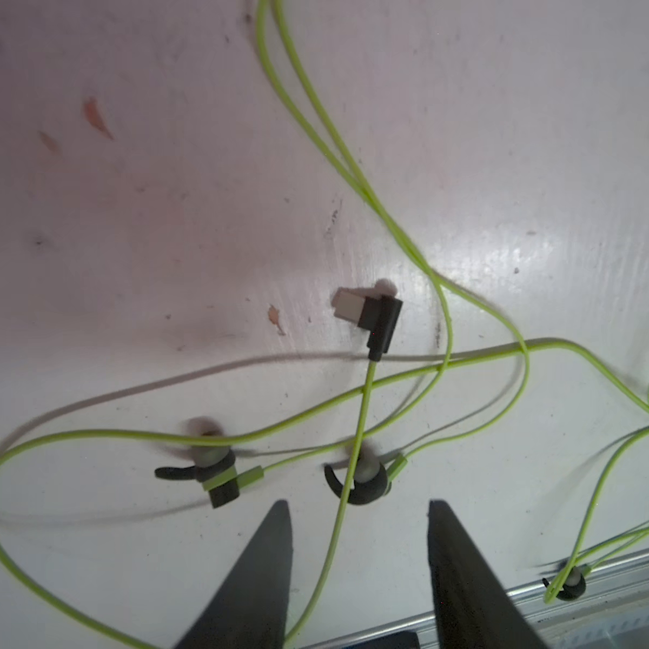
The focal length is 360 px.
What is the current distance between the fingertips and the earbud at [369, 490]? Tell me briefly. 2.2 inches in a straight line.
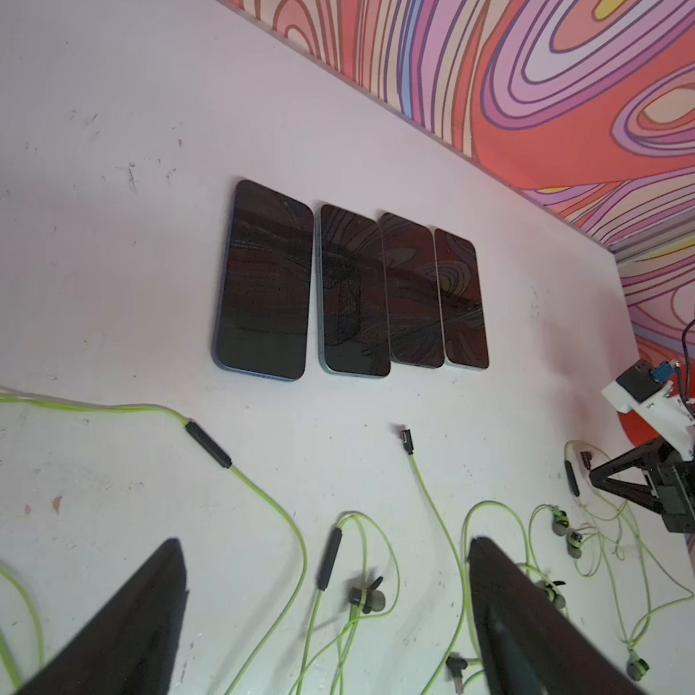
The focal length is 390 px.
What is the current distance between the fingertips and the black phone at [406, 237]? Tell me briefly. 14.0 inches in a straight line.
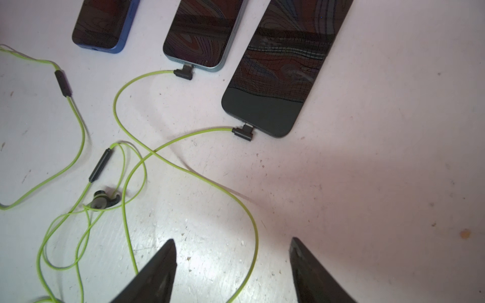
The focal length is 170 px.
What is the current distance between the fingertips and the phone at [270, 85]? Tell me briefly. 5.2 inches in a straight line.
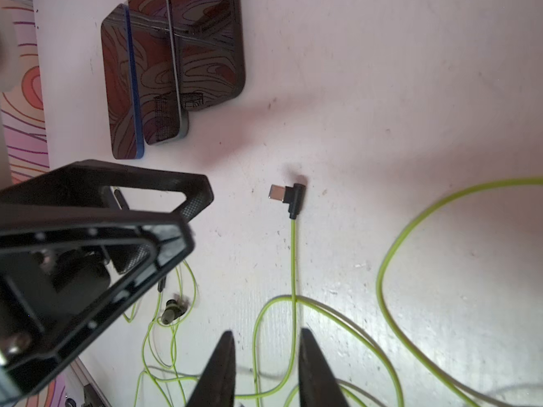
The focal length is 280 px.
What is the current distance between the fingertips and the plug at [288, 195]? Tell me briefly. 3.5 inches in a straight line.
